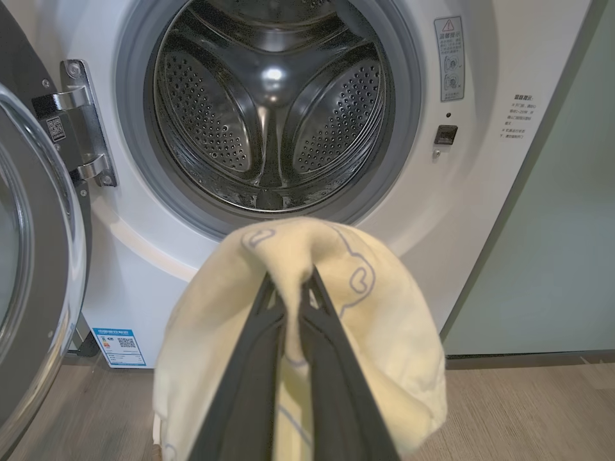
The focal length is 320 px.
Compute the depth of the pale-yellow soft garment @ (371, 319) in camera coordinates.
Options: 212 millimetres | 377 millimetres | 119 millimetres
119 millimetres
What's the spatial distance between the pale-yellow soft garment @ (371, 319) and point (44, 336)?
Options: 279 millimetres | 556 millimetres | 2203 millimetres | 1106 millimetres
279 millimetres
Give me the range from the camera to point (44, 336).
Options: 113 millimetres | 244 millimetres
244 millimetres
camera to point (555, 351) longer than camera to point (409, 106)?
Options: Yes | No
Yes
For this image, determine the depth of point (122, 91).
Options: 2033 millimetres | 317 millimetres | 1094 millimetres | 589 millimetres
317 millimetres
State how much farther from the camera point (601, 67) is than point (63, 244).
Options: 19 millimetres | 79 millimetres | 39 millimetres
79 millimetres
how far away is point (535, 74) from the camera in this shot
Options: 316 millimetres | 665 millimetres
316 millimetres
